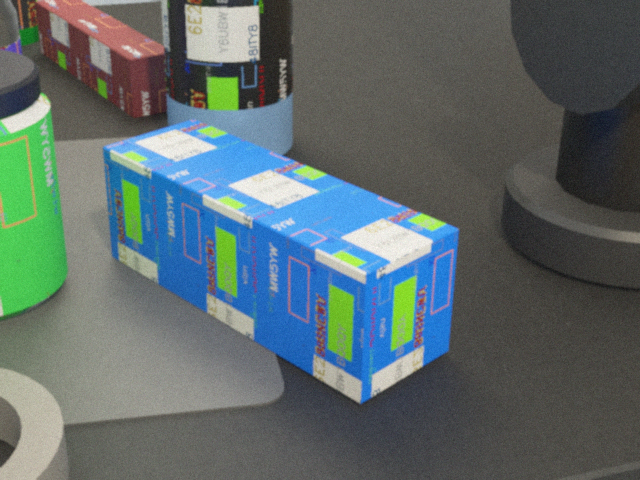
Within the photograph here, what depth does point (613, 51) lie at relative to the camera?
51.4 cm

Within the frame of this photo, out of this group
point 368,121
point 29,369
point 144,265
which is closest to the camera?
point 29,369

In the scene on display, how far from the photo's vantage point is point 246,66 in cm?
67.4

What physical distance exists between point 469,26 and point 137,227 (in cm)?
57.2

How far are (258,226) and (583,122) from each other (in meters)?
0.204

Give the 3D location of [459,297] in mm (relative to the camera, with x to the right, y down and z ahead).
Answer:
(75, 31, 554)

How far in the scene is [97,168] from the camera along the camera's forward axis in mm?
697

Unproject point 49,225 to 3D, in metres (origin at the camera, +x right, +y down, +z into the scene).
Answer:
(-0.137, -0.007, 0.523)

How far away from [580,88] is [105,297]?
272 mm

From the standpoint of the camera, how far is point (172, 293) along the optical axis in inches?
21.68

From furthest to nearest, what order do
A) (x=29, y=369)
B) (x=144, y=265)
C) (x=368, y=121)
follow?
(x=368, y=121) → (x=144, y=265) → (x=29, y=369)

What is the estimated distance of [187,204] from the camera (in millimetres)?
514

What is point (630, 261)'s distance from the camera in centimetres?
55.2

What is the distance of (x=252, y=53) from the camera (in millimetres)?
672

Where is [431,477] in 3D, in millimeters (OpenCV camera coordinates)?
(46, 97, 424)

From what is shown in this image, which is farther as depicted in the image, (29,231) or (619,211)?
(619,211)

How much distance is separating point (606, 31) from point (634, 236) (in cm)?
10.9

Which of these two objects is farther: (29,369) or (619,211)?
(619,211)

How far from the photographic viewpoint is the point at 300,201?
0.496 metres

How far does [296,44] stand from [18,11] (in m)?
0.253

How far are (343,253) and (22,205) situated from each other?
164mm

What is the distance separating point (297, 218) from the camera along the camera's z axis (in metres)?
0.480
